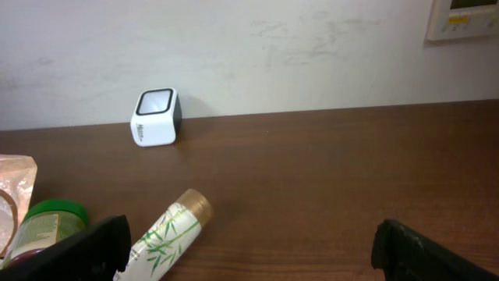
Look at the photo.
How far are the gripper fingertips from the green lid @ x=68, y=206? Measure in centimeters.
Estimated at 30.0 cm.
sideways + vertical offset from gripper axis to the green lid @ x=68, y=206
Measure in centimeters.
It's 21.6 cm to the left and 12.6 cm down.
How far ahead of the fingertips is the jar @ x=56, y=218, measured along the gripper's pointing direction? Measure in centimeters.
That'd be 14.2 cm.
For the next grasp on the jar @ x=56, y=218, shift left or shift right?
Going by the photo, left.
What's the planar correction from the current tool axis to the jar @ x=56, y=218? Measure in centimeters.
To center the jar @ x=56, y=218 on the tool axis, the gripper moves 21.1 cm to the left and 12.3 cm down.
